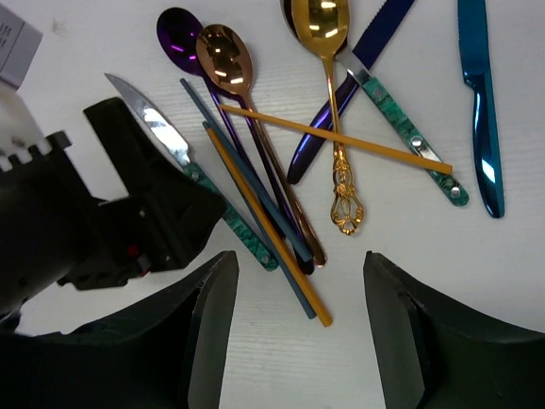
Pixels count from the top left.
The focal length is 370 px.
> If the arm slides the short teal-handled knife @ column 176, row 145 to the left in the image, does that move it toward or away from the purple-blue knife @ column 392, row 11?
Away from.
> Which of the purple-blue knife @ column 392, row 11 or the short teal-handled knife @ column 176, row 145 would a wiper moving upward from the image's bottom border reach sooner?
The short teal-handled knife.
> If the robot turns its camera a little to the right, does the short teal-handled knife @ column 176, row 145 move toward the middle of the view?
No.
> If this photo were rotated 180 degrees, would the teal table knife @ column 413, row 139 end up right of centre?
No.
